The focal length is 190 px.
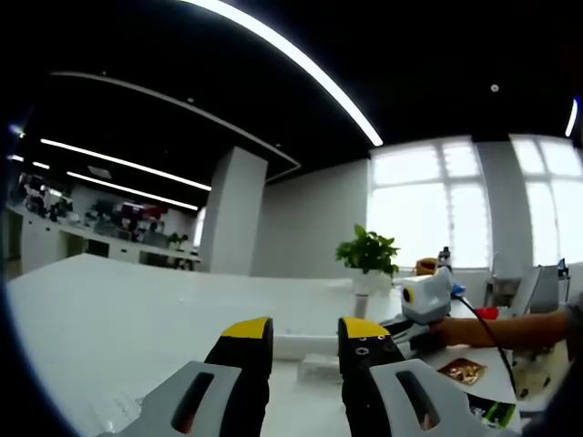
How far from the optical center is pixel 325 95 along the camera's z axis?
1.906m

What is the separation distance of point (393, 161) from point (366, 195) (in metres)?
0.640

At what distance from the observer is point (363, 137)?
2499mm

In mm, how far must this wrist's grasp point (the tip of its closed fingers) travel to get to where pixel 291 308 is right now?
436

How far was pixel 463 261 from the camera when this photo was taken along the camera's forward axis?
1.571 metres

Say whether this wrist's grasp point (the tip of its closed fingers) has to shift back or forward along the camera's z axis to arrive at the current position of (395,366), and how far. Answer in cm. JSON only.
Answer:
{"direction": "back", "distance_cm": 6.8}

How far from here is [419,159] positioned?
2.112 m

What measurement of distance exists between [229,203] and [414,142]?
9.400 ft

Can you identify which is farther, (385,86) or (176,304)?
(385,86)

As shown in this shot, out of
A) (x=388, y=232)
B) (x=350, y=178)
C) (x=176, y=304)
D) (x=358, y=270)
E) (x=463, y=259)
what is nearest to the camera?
(x=176, y=304)

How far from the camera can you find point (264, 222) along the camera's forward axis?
3.746 meters

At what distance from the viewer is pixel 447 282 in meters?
0.201

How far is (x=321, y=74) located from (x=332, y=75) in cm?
42.0

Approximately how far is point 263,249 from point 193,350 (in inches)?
134.89

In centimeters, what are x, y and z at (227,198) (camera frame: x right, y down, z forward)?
(-110.2, -45.6, 274.0)

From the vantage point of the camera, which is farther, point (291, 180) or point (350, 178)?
point (291, 180)

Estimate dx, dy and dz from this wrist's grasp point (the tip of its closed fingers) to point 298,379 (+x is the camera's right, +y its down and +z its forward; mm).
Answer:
(0, 123, 50)

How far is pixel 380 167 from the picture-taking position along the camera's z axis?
247.5 cm

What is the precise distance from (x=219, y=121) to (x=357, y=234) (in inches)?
90.36

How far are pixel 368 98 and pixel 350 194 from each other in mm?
1373

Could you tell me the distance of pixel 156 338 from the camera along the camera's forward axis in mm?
180

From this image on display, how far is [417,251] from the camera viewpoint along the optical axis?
77.19 inches

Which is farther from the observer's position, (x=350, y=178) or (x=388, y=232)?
(x=350, y=178)

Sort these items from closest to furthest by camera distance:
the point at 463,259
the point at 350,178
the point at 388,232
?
the point at 463,259 < the point at 388,232 < the point at 350,178

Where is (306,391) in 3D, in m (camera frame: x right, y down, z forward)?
(0.006, 0.171, 0.151)

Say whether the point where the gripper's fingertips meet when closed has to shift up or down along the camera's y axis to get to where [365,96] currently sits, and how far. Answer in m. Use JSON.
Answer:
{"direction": "up", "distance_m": 1.628}

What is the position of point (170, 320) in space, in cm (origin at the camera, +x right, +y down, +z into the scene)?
(-22.8, 16.1, 25.4)
